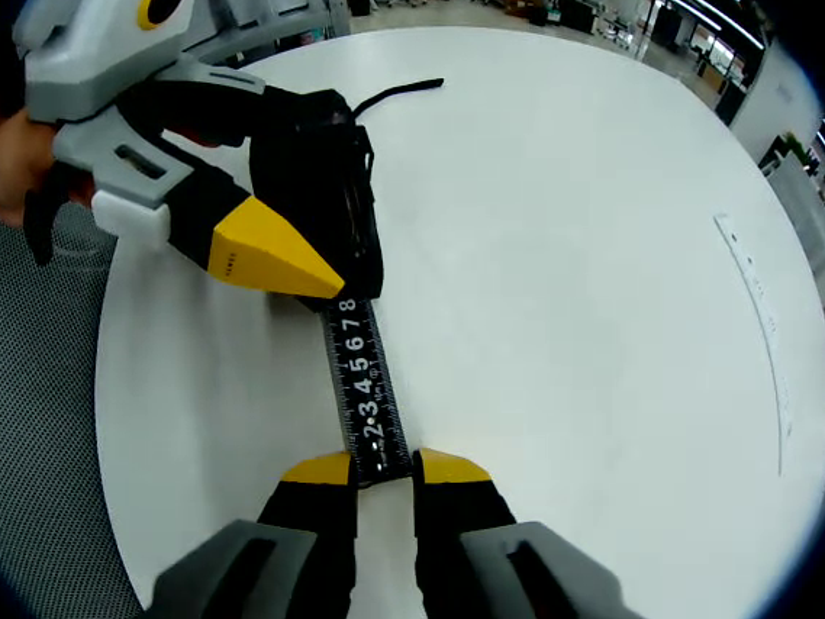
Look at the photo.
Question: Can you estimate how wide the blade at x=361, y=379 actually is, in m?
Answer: roughly 0.021 meters

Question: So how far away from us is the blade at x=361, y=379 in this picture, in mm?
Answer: roughly 121 millimeters

